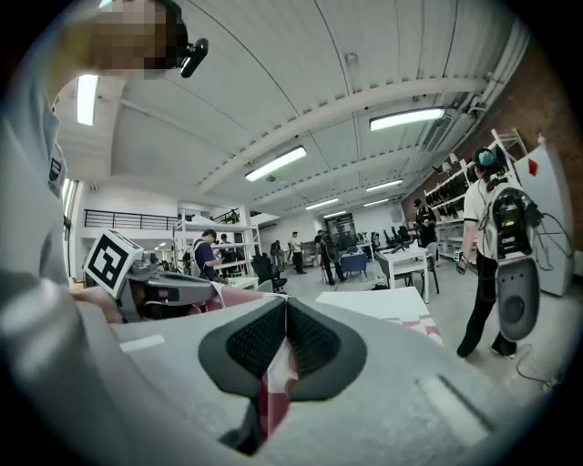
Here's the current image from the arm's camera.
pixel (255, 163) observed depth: 2.6 meters.
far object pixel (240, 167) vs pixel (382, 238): Pixel (382, 238).
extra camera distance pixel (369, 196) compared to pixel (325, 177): 1.3 meters.
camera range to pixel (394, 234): 4.5 meters.
